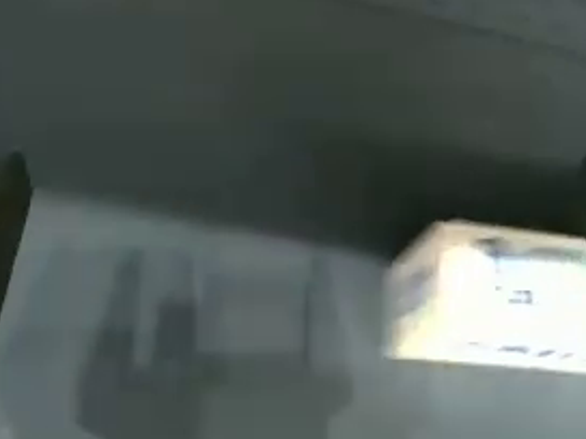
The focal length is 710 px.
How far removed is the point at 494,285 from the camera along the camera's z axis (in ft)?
0.86

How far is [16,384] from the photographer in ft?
0.80

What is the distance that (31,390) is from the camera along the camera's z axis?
0.24 meters

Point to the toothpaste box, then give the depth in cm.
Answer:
(546, 300), 26.4 cm

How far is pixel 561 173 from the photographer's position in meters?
0.35
